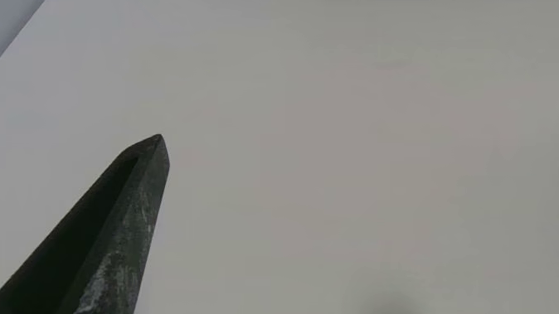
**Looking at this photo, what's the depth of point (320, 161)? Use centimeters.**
26.4

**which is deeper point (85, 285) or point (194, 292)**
point (194, 292)

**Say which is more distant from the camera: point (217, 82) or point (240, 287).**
point (217, 82)

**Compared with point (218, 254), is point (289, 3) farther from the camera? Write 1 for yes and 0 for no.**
1

